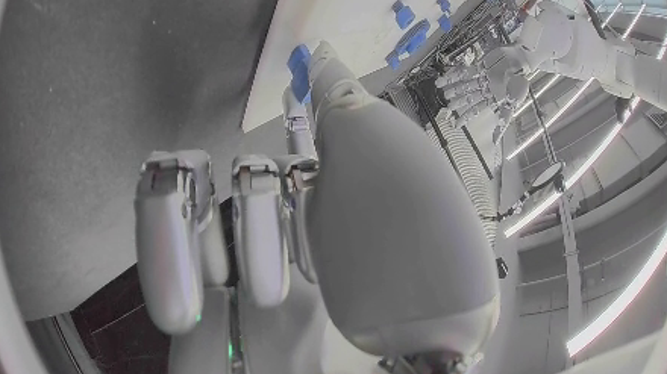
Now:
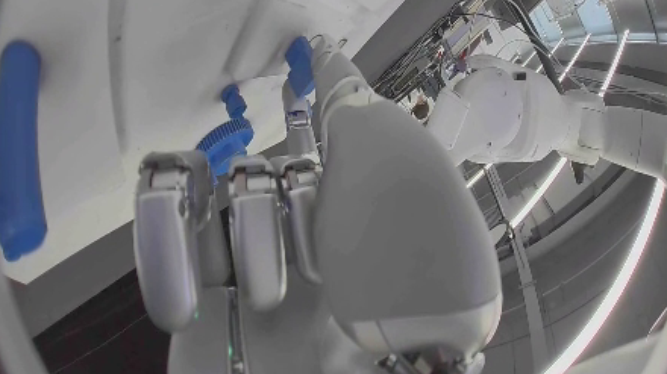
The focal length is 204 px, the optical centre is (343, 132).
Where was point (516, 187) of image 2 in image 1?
[567, 156]
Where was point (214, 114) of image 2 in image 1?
[427, 8]
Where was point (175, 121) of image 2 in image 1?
[423, 3]
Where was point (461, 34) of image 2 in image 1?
out of view
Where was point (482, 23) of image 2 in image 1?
out of view
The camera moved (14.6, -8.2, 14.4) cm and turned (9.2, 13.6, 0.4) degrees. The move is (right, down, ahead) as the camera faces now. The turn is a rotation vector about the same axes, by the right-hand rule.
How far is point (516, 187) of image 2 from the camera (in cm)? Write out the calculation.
Same point in image 1: (567, 156)
Lens distortion: too large to triangulate
Depth ≈ 336.2 cm
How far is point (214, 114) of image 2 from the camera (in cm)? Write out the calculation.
Same point in image 1: (427, 8)
Lens distortion: too large to triangulate
Depth ≈ 13.4 cm
